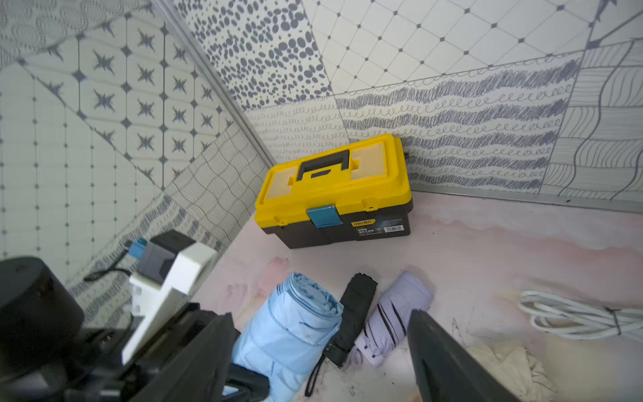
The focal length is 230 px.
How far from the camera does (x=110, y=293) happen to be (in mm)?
571

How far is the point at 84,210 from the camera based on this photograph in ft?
1.702

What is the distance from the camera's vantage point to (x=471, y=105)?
42.5 centimetres

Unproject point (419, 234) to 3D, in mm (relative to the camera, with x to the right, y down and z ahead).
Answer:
(233, 81, 519)

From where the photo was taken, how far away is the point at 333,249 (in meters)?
0.589

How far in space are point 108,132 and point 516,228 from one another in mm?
924

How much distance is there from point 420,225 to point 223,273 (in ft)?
1.917

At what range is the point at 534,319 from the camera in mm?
339

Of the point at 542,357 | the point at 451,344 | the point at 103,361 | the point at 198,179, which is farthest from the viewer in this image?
the point at 198,179

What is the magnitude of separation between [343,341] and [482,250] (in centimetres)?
31.6

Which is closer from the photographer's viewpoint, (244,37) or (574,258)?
(574,258)

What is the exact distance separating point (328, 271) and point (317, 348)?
0.379 meters

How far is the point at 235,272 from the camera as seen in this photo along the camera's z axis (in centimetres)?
68.3

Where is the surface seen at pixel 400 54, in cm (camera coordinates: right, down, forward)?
(15.4, -24.9, 42.2)

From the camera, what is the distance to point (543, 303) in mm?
339

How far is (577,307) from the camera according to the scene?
0.316 meters

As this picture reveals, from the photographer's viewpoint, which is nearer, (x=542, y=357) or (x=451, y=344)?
(x=451, y=344)
